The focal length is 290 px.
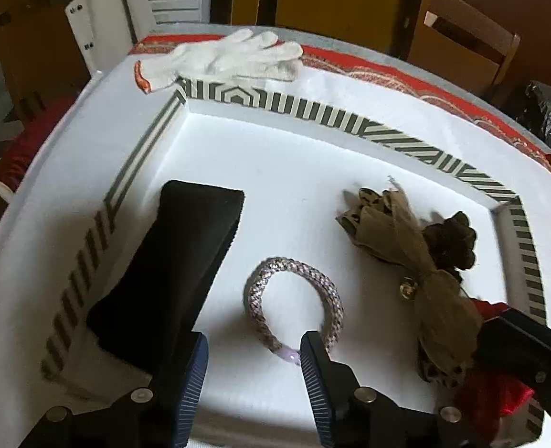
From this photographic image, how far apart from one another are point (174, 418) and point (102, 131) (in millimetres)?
243

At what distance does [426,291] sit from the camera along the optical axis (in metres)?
0.162

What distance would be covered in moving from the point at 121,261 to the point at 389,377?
18.0 centimetres

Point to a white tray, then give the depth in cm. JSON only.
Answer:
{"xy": [375, 127], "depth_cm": 21.8}

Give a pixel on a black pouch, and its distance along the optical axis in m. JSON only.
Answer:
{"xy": [174, 273], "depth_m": 0.135}

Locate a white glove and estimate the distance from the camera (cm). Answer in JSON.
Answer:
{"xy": [227, 60], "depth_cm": 28.3}

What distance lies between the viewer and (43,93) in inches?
24.89

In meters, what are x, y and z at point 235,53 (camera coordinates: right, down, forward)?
(-0.041, -0.197, 0.295)

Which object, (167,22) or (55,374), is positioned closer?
(55,374)

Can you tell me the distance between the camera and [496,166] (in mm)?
308

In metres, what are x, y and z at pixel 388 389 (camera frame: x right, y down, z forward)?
(0.071, 0.097, 0.148)

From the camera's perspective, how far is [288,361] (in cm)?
14.8

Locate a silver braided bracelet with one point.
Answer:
(293, 304)

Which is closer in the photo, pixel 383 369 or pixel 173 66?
pixel 383 369

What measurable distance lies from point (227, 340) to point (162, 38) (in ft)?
1.265

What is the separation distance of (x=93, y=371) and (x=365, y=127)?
9.86 inches

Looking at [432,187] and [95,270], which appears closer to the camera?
[95,270]

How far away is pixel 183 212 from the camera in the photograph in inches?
6.00

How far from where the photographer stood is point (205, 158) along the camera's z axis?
0.695 ft

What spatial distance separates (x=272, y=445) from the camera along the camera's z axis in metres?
0.113

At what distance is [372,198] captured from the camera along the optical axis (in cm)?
19.5
